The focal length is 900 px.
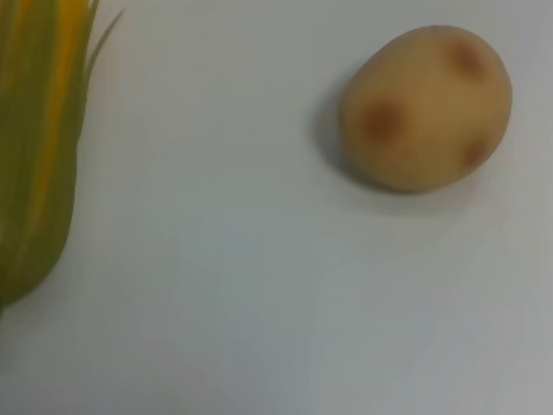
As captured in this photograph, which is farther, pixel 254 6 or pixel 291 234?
pixel 254 6

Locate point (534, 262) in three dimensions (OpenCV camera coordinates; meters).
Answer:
(0.110, 0.024, 0.381)

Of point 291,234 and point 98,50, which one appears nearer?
point 291,234

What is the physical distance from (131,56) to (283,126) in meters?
0.081

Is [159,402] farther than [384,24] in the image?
No

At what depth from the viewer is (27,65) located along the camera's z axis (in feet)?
1.234

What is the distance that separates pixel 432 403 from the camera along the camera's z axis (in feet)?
1.158

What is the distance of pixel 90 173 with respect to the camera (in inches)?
15.80

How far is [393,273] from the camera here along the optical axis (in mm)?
379

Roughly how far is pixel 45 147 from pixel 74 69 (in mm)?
45

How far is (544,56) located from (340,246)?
0.143 meters

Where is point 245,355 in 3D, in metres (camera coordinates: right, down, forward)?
(-0.013, 0.060, 0.363)

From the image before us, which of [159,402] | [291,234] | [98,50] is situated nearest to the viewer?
[159,402]

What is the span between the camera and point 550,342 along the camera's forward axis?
0.364m

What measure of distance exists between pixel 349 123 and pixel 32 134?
126 mm

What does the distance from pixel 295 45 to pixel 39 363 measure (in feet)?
0.611

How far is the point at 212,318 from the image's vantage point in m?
0.370

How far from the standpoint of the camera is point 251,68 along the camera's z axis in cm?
42.7

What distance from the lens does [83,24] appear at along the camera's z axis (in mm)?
406

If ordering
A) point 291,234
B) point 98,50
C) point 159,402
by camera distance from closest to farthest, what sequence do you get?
point 159,402, point 291,234, point 98,50

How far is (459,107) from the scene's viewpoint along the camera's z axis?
1.170ft

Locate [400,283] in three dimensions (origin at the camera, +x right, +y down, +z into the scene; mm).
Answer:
(52, 32, 377)

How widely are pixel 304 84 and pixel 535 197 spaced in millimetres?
118
